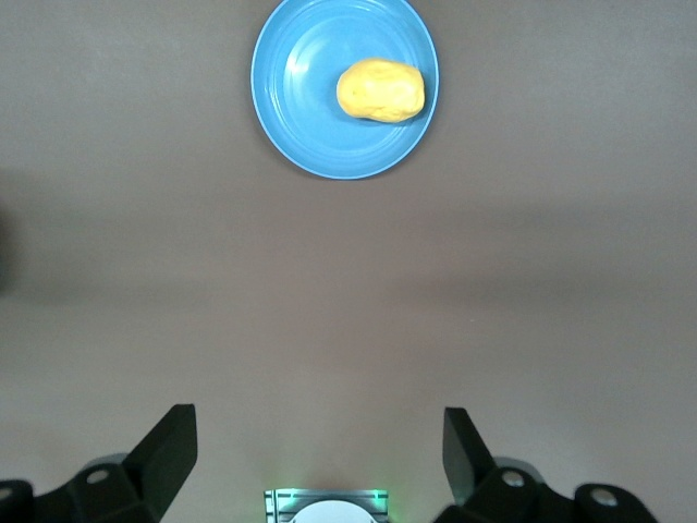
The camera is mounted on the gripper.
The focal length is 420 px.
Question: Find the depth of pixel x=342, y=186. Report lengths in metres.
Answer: 0.505 metres.

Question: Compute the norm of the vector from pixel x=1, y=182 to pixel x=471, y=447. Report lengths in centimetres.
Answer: 61.4 centimetres.

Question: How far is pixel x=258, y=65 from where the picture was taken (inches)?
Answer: 17.6 inches.

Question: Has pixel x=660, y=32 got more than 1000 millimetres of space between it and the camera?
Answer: No.

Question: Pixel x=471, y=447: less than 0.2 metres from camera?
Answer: Yes.

